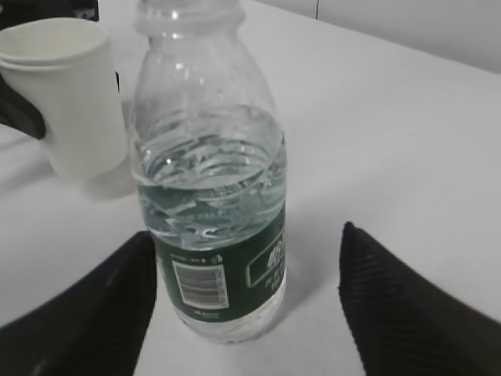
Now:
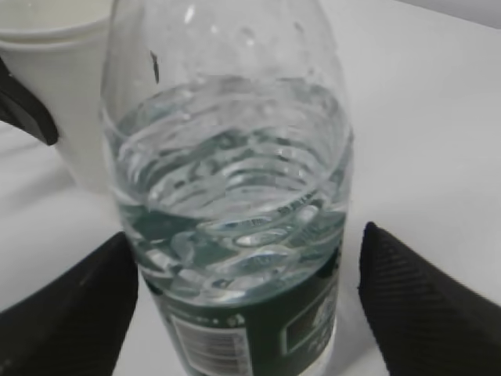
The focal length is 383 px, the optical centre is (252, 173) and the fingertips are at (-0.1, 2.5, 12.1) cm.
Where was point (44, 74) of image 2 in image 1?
[40, 87]
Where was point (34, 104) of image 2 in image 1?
[30, 108]
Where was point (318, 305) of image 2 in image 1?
[269, 252]
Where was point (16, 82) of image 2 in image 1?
[15, 92]
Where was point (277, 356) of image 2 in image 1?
[244, 287]
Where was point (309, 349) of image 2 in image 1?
[266, 285]
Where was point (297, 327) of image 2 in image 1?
[256, 266]
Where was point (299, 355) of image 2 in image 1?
[259, 288]
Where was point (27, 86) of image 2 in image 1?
[25, 95]
